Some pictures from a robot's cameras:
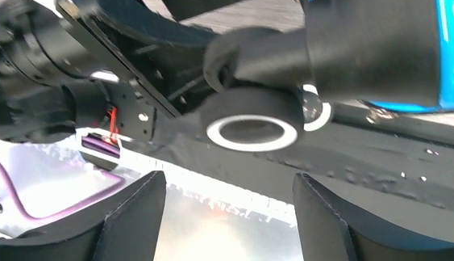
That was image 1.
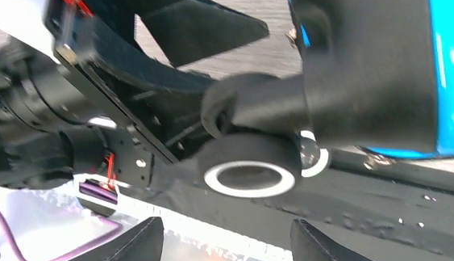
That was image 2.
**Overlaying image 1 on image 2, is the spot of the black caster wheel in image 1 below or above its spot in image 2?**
above

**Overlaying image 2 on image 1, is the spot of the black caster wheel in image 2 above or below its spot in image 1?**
below

